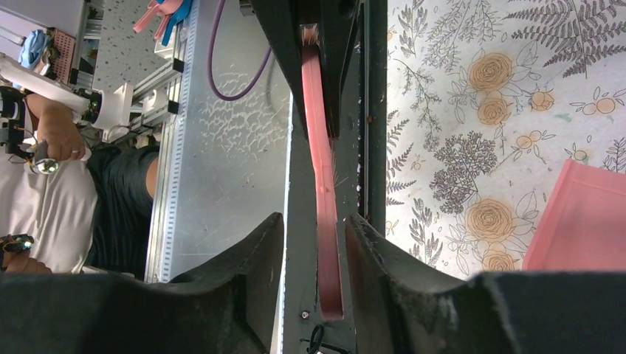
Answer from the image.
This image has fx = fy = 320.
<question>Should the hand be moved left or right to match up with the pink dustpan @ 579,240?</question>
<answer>Right for the pink dustpan @ 579,240.</answer>
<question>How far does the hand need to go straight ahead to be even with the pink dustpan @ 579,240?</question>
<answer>The pink dustpan @ 579,240 is 0.044 m ahead.</answer>
